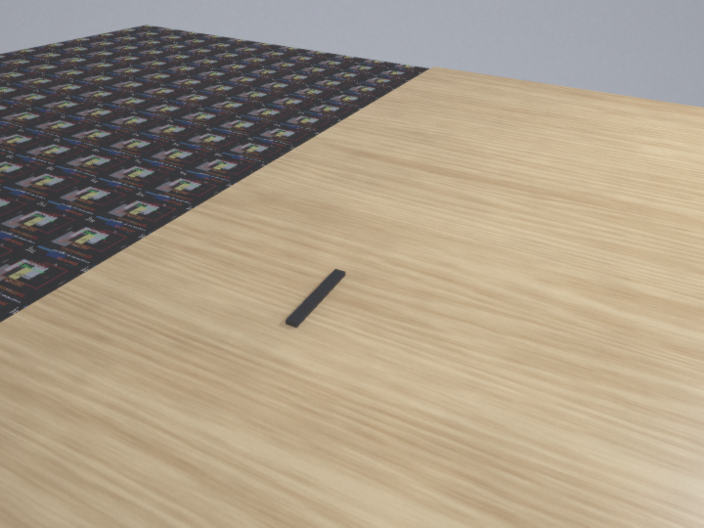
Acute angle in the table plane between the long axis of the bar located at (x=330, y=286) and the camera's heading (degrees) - 24°
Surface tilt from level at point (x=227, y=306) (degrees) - 0°
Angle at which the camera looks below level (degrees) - 32°
